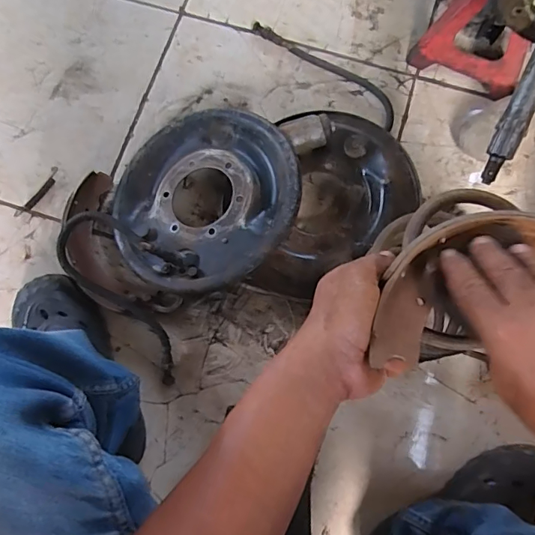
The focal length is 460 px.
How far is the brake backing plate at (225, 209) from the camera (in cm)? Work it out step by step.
Endpoints: (110, 204), (300, 204)
Actual span ≈ 26.6 cm
Span in pixels = 300 − 110 = 190 px
Distance = focal length × actual span / span in pixels = 460 × 26.6 / 190 = 64.4 cm
